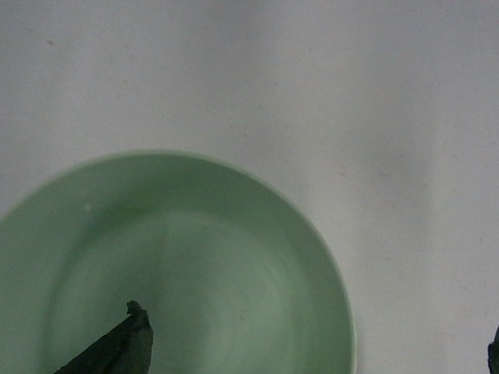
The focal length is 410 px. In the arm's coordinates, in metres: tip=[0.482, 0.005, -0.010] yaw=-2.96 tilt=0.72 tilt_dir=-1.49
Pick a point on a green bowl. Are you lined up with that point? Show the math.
Green bowl: pixel (178, 234)
Where the gripper would land, going straight down: (302, 320)
Gap right in the picture ≈ -0.048 m
Gap up in the picture ≈ 0.032 m
Picture right, in the arm's axes = (cos(yaw), sin(yaw)) = (cos(-2.96), sin(-2.96)) = (-0.984, -0.181)
Picture up, in the arm's axes = (-sin(yaw), cos(yaw)) = (0.181, -0.984)
Move = gap right × picture right + gap up × picture up = -0.048 × (-0.984, -0.181) + 0.032 × (0.181, -0.984) = (0.053, -0.023) m
New position = tip + move = (0.482, 0.005) + (0.053, -0.023) = (0.535, -0.018) m
Length of the move = √(0.053² + (-0.023)²) = 0.058 m
Lined up (within 0.02 m)? 0.058 ≥ 0.02, so no
